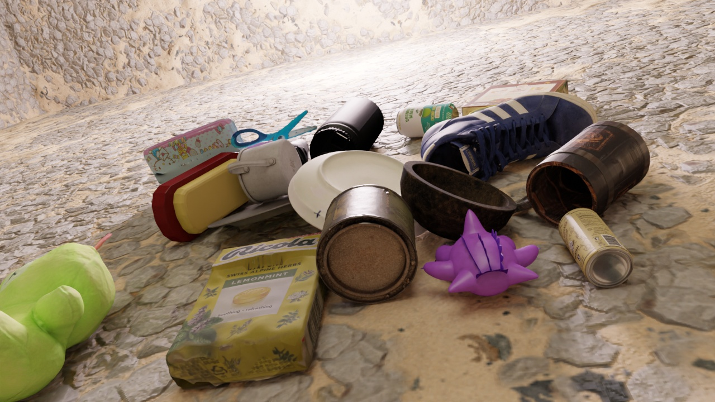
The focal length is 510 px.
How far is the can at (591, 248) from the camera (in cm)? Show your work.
Edge pixels: (566, 213), (622, 283)
True size ≈ 7.7 cm
Apparent size = √((622 - 566)² + (283 - 213)²) = 90 px
Depth = focal length · true size / apparent size = 510 · 7.7 / 90 = 43.6 cm
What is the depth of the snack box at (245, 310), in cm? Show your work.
Edge pixels: (168, 350), (314, 350)
True size ≈ 13.5 cm
Apparent size = 314 - 168 = 146 px
Depth = focal length · true size / apparent size = 510 · 13.5 / 146 = 47.2 cm
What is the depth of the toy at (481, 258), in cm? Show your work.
Edge pixels: (465, 219), (537, 277)
True size ≈ 8.1 cm
Apparent size = √((537 - 465)² + (277 - 219)²) = 92 px
Depth = focal length · true size / apparent size = 510 · 8.1 / 92 = 44.9 cm
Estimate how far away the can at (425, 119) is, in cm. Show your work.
Edge pixels: (396, 124), (459, 115)
True size ≈ 11.1 cm
Apparent size = √((459 - 396)² + (124 - 115)²) = 64 px
Depth = focal length · true size / apparent size = 510 · 11.1 / 64 = 88.5 cm
